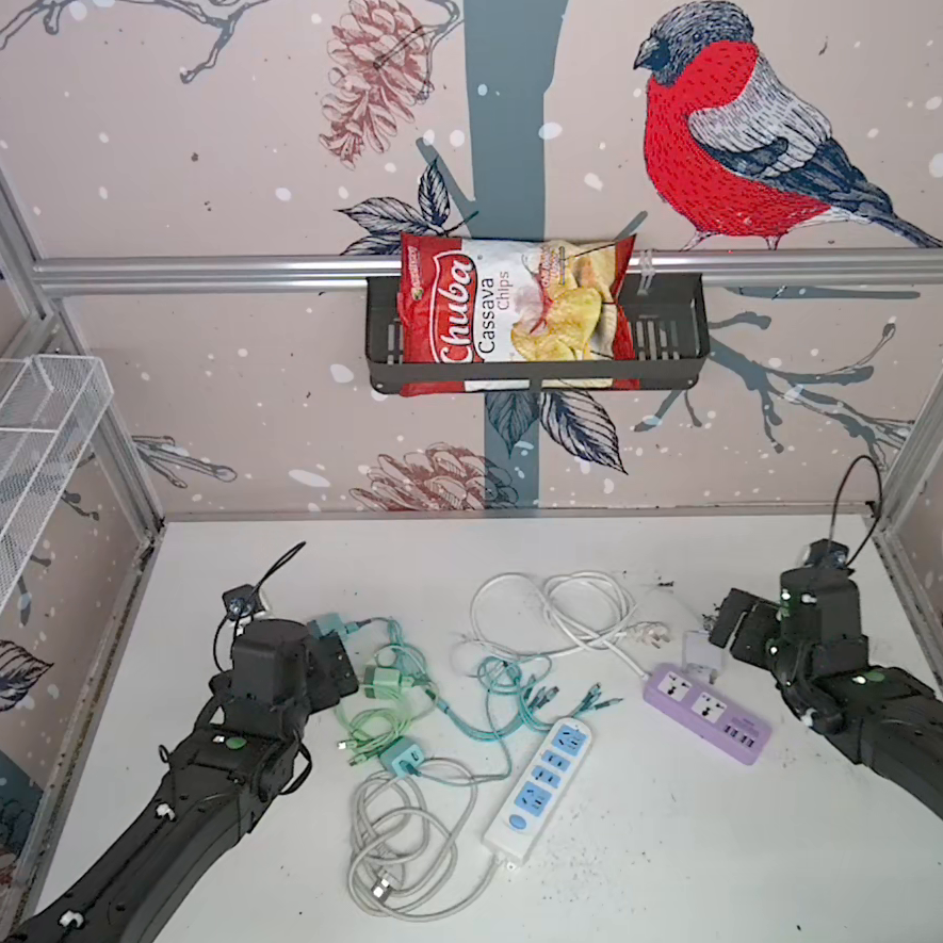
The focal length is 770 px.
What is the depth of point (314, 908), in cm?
84.8
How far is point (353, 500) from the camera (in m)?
1.286
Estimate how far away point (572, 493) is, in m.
1.285
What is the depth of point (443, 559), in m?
1.294
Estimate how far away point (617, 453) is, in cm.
123.1
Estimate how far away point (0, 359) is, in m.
0.917
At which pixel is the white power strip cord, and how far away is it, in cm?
(573, 611), 111.1 cm
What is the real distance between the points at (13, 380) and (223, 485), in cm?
39.0
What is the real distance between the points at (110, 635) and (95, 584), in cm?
8.4
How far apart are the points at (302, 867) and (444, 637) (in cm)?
33.7
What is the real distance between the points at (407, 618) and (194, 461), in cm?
43.8
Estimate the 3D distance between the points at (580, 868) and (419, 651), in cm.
34.9
